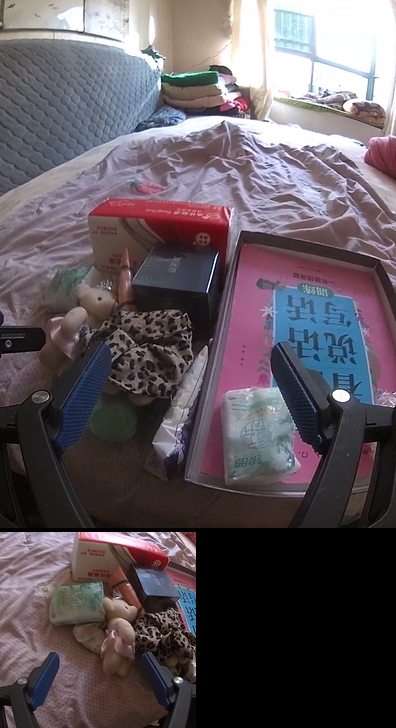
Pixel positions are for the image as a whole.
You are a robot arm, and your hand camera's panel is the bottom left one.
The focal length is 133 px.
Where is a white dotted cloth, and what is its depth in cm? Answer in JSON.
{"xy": [88, 638], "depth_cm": 17.3}
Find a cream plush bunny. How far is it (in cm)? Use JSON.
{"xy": [119, 631], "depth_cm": 14.8}
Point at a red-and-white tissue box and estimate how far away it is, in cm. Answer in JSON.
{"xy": [103, 554], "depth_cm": 19.3}
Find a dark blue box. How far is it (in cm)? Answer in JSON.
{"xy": [154, 588], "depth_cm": 18.8}
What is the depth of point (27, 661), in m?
0.143
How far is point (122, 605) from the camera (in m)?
0.172
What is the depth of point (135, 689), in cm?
16.3
